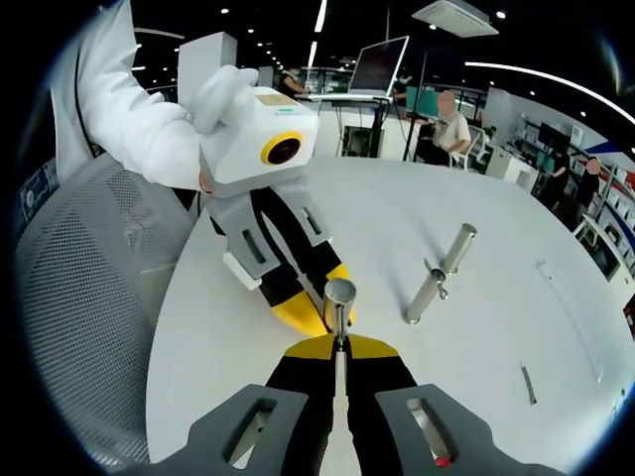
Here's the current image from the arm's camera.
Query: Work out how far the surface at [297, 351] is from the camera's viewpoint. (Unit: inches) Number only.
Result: 3.4
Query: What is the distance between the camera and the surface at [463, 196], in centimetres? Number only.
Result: 41.5
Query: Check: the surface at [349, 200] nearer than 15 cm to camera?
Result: no
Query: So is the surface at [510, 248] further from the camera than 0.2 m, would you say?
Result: yes
